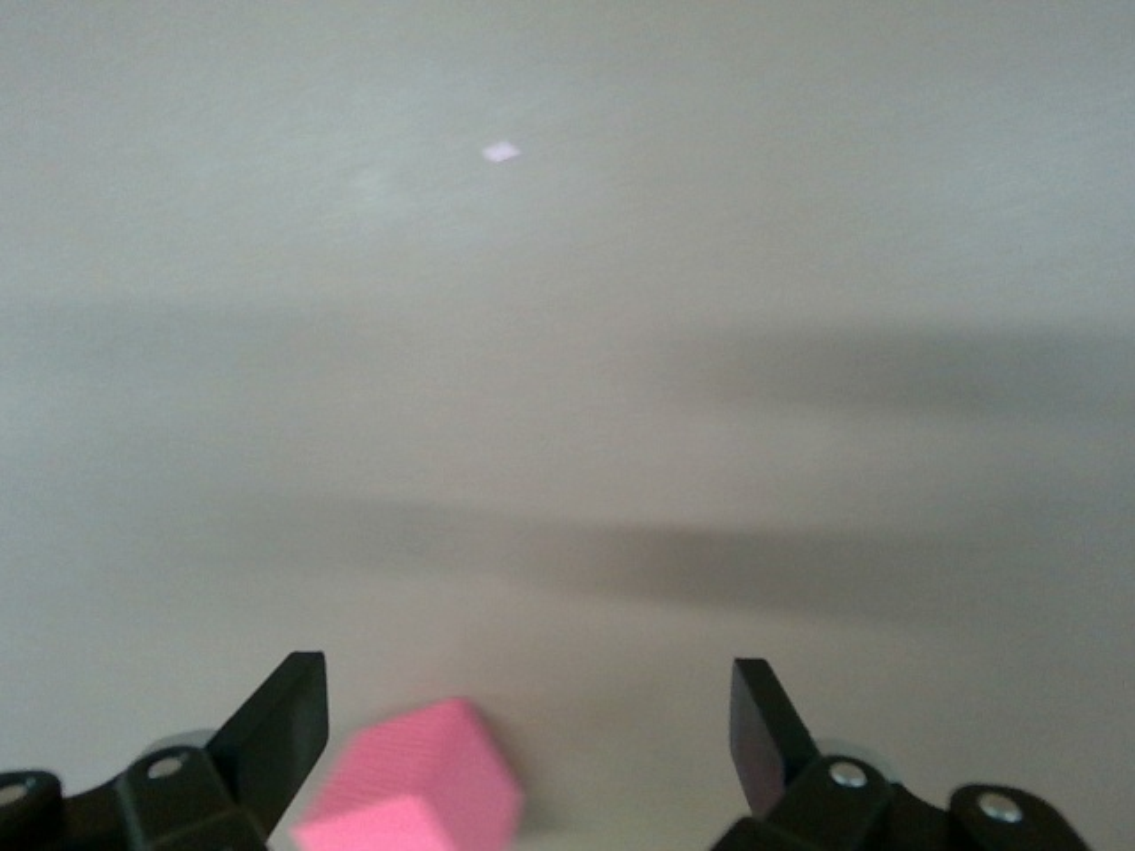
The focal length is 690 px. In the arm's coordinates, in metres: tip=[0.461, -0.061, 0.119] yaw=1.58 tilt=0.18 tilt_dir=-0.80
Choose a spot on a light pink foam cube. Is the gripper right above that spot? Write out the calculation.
Light pink foam cube: at (422, 780)
Where the gripper would land: (587, 520)
Error right in the picture ≈ -0.061 m
Error up in the picture ≈ -0.090 m
Picture right, in the arm's axes = (cos(yaw), sin(yaw)) = (cos(1.58), sin(1.58)) = (-0.009, 1.000)
Picture up, in the arm's axes = (-sin(yaw), cos(yaw)) = (-1.000, -0.009)
Move = error right · picture right + error up · picture up = -0.061 · (-0.009, 1.000) + (-0.090) · (-1.000, -0.009) = (0.091, -0.060) m
Target = tip + move = (0.461, -0.061) + (0.091, -0.060) = (0.552, -0.121) m
Distance to move = √(0.091² + (-0.060)²) = 0.109 m
Lined up (within 0.02 m)? 0.109 ≥ 0.02, so no
